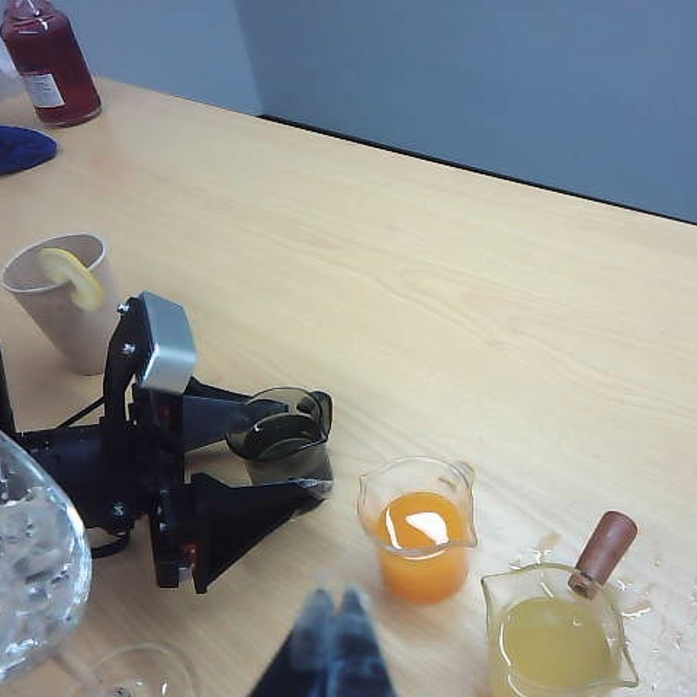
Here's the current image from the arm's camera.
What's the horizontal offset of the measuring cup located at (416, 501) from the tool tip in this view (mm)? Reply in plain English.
For the fingers to line up with the measuring cup located at (416, 501), the hand should shift 13 millimeters to the right.
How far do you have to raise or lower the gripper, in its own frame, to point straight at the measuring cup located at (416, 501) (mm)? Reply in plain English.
The up/down move of the end effector in its own frame that lines it up with the measuring cup located at (416, 501) is 180 millimeters down.
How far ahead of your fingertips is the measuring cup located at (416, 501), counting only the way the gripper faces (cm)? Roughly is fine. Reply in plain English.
The forward distance from the fingertips along the approach axis to the measuring cup located at (416, 501) is 20 centimeters.
